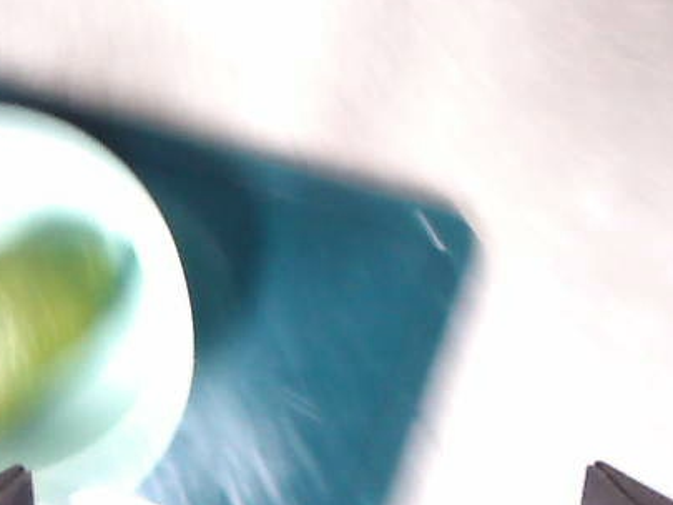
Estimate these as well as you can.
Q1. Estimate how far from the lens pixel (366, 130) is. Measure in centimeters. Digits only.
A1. 27.8

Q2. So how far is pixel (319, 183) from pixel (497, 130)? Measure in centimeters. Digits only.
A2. 6.8

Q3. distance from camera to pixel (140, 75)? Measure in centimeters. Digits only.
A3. 27.5

